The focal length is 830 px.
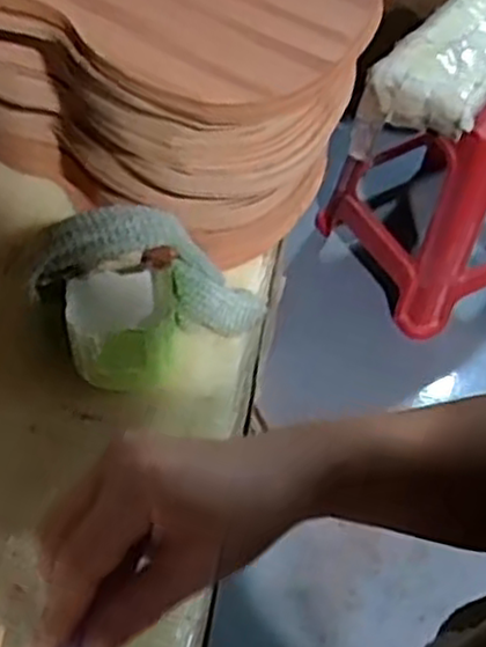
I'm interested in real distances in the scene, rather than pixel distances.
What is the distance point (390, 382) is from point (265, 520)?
1.52 metres

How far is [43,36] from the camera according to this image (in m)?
0.63

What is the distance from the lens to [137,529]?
0.33 m

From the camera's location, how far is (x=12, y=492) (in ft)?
2.01

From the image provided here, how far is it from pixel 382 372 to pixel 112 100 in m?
1.30

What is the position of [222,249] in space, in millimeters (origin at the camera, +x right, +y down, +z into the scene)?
(-18, -63, 734)

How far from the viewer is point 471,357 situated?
1761mm

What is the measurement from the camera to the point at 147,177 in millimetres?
660

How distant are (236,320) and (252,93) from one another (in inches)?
7.51

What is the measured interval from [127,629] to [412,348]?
1.53 meters

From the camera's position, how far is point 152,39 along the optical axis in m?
0.60

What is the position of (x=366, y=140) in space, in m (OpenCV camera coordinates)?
(0.203, -0.297, 1.395)

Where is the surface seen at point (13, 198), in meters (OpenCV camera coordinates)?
(-0.210, -0.112, 0.767)

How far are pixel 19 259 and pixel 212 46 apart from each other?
0.24m

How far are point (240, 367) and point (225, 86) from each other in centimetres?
22.5

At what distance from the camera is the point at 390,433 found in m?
0.40

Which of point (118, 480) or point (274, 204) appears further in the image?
point (274, 204)

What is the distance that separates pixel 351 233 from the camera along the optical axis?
5.853 feet

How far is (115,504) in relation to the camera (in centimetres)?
32.6
